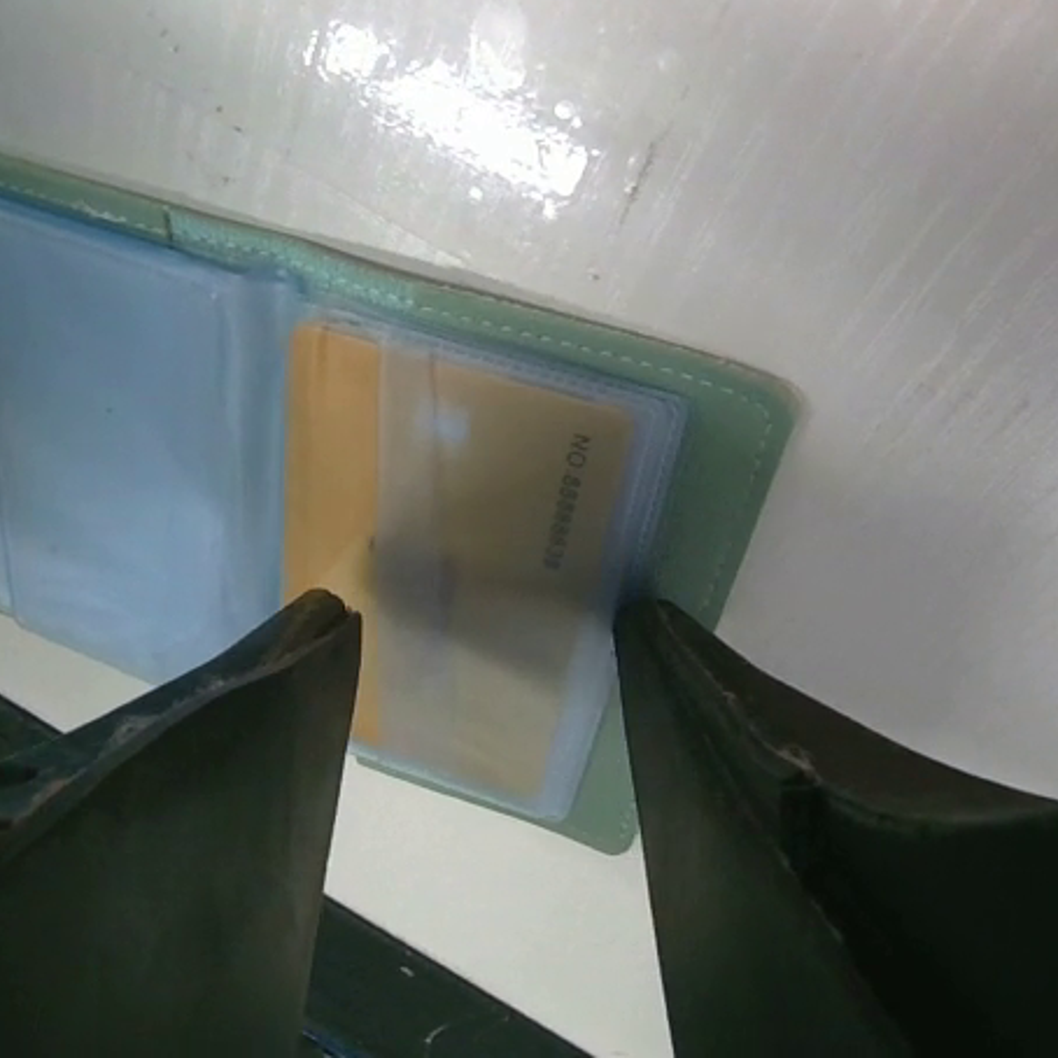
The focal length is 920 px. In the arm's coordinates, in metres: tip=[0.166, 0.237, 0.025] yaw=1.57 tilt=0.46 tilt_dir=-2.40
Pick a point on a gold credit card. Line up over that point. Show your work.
Gold credit card: at (453, 488)
Going straight down, the gripper lands at: (499, 583)
Error right in the image ~ -0.008 m
Error up in the image ~ 0.017 m
Image right, in the arm's axes = (cos(yaw), sin(yaw)) = (cos(1.57), sin(1.57)) = (0.001, 1.000)
Image up, in the arm's axes = (-sin(yaw), cos(yaw)) = (-1.000, 0.001)
Move = error right * image right + error up * image up = -0.008 * (0.001, 1.000) + 0.017 * (-1.000, 0.001) = (-0.017, -0.008) m
New position = tip + move = (0.166, 0.237) + (-0.017, -0.008) = (0.149, 0.229) m
Length of the move = sqrt((-0.017)**2 + (-0.008)**2) = 0.019 m
Lined up to begin with (within 0.02 m)? 0.019 < 0.02, so yes
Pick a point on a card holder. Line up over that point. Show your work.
Card holder: at (241, 415)
Going straight down, the gripper lands at: (499, 583)
Error right in the image ~ -0.046 m
Error up in the image ~ 0.024 m
Image right, in the arm's axes = (cos(yaw), sin(yaw)) = (cos(1.57), sin(1.57)) = (0.001, 1.000)
Image up, in the arm's axes = (-sin(yaw), cos(yaw)) = (-1.000, 0.001)
Move = error right * image right + error up * image up = -0.046 * (0.001, 1.000) + 0.024 * (-1.000, 0.001) = (-0.024, -0.046) m
New position = tip + move = (0.166, 0.237) + (-0.024, -0.046) = (0.142, 0.191) m
Length of the move = sqrt((-0.024)**2 + (-0.046)**2) = 0.052 m
Lined up to begin with (within 0.02 m)? 0.052 >= 0.02, so no
